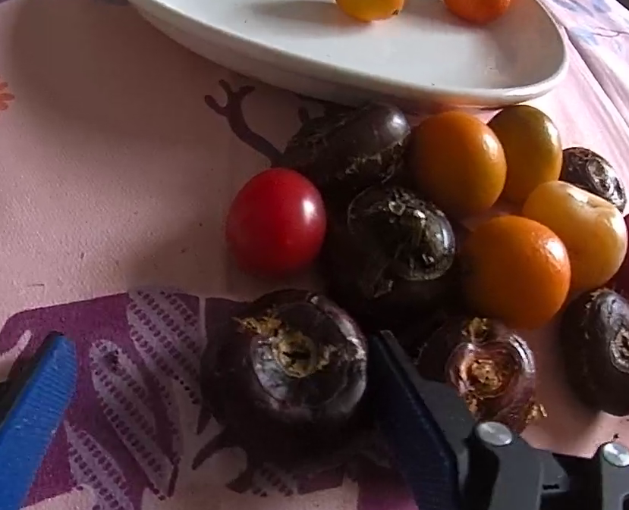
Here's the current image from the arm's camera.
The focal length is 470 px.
What depth would a depth sensor at the camera report for the surface at (318, 79)? Tell me briefly.
It's about 145 mm away.
Camera distance of the surface at (318, 344)? Tell me briefly.
It's about 109 mm away.
Measure the straight-line distance from the surface at (318, 344) to the surface at (184, 293). Tell me briefly.
My estimate is 45 mm.
Distance of the surface at (117, 356) from the lens? Tell me briefly.
Close to 116 mm.
So how far away from us is the surface at (318, 326) in this picture? Tell me briefly.
Close to 112 mm.
Can you tell if the surface at (270, 455) is closer to the camera than the surface at (184, 293)?
Yes
